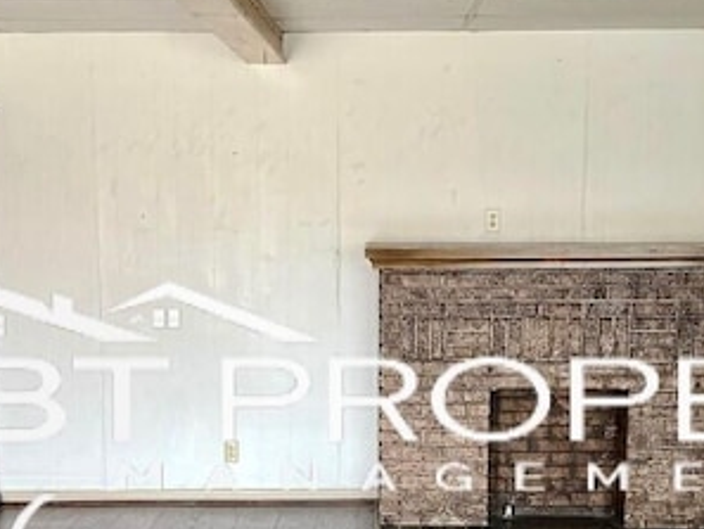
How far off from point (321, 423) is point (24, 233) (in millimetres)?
1728

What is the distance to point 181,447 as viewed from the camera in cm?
528

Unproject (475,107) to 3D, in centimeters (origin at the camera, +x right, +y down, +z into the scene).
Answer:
(59, -74, 516)

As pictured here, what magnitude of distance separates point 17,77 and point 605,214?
2903 millimetres

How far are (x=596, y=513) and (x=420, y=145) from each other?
76.9 inches

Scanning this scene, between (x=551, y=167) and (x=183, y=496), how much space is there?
2440 mm

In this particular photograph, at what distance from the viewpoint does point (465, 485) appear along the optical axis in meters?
4.84

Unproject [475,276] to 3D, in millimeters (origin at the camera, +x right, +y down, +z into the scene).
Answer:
(552, 58, 4784)

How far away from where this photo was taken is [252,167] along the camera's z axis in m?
5.20

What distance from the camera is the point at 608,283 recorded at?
4.79 meters

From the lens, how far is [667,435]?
4816 mm

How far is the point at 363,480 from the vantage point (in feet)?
17.3

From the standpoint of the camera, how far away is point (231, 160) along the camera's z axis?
5.21 metres

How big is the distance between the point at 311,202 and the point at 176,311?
854 millimetres

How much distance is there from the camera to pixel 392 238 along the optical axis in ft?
17.1

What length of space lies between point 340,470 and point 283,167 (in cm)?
153

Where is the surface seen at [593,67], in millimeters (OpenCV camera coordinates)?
(1143, -922, 5140)

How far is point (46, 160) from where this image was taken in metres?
5.22
